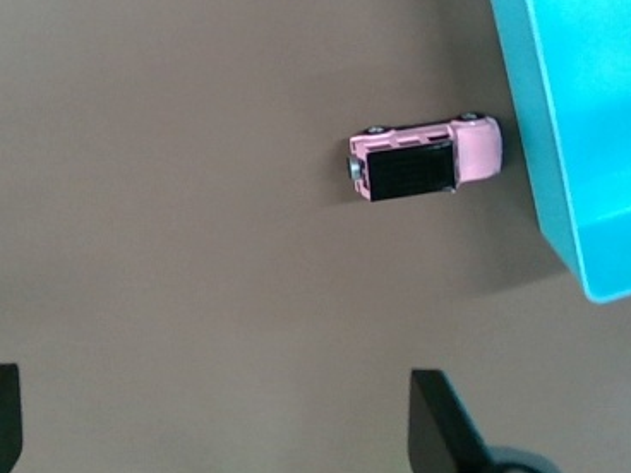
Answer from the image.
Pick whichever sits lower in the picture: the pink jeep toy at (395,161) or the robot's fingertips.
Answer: The robot's fingertips
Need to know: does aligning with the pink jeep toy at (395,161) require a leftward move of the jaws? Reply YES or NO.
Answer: NO
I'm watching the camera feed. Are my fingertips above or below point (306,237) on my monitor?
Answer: Below
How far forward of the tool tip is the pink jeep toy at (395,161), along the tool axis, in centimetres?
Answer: Roughly 37.8 cm
